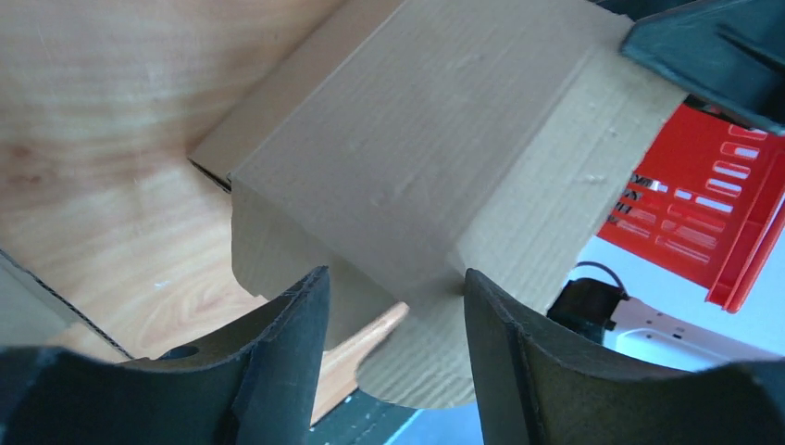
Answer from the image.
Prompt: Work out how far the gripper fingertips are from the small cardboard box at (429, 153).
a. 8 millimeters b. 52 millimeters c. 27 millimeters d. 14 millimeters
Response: b

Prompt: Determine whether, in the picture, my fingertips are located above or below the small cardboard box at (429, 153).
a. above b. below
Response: b

